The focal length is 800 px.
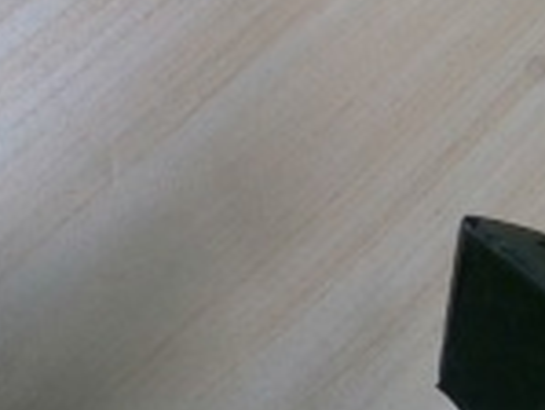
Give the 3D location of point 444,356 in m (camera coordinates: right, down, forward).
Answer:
(0.020, 0.019, 0.104)

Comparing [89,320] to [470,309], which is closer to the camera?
[470,309]

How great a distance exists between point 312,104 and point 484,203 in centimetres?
3.9

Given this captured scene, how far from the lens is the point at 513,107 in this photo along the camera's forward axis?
169 mm

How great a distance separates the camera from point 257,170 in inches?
5.52

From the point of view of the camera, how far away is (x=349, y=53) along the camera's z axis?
0.15 m

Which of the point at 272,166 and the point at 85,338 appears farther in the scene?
the point at 272,166

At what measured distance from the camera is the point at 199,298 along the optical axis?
130 millimetres

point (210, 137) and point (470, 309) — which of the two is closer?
point (470, 309)

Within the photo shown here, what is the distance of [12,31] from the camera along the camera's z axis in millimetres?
126

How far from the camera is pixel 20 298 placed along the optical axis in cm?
11.7

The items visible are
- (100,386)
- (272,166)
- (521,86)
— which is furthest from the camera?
(521,86)

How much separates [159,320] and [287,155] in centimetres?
3.8

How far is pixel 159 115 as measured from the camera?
0.440ft

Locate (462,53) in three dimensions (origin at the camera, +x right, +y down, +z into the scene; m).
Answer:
(0.036, -0.030, 0.167)

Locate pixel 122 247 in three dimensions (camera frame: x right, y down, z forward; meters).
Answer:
(-0.024, 0.007, 0.126)

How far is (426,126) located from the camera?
0.16 meters

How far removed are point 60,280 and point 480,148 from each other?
8.6cm

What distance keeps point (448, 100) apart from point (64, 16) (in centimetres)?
7.6

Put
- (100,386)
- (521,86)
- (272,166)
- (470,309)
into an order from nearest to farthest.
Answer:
(470,309), (100,386), (272,166), (521,86)

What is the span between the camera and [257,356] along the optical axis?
132 millimetres

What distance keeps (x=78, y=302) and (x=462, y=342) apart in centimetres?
5.6
